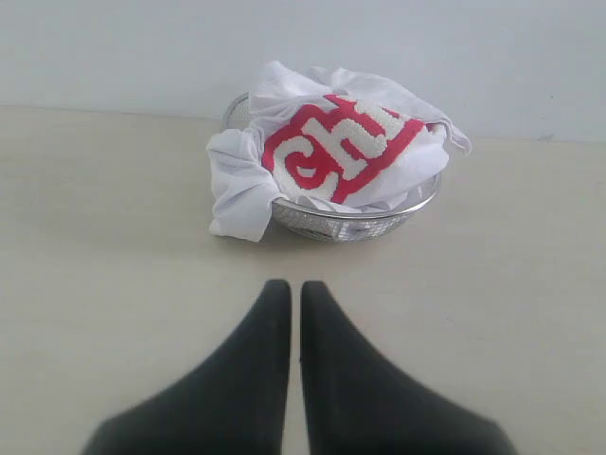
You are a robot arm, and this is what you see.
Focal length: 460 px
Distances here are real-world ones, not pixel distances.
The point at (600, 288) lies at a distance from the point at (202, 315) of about 13.1 inches.
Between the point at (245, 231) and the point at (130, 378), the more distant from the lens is the point at (245, 231).
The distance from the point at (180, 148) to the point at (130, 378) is 13.4 inches.
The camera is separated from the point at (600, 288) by 15.7 inches.
